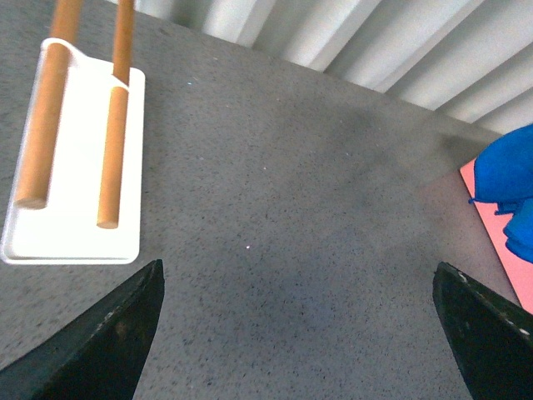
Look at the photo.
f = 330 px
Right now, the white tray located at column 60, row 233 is 11 inches from the gripper tips.
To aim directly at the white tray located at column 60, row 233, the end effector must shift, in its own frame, down.
